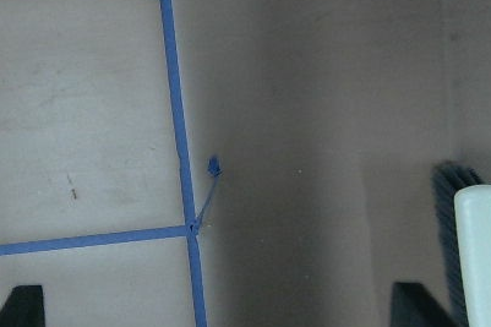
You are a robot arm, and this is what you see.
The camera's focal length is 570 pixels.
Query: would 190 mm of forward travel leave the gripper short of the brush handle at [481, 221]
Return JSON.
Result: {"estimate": true}
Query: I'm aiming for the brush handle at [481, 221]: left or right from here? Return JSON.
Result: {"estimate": "right"}
